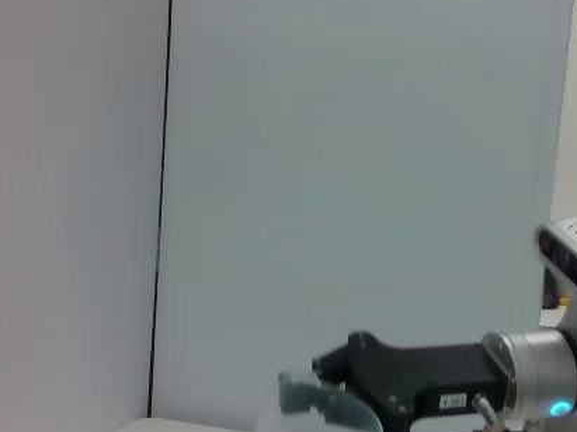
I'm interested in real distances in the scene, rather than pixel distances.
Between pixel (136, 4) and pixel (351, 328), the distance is 38.3 cm.
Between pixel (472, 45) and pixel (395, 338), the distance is 29.7 cm.
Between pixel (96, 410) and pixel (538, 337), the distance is 43.2 cm.
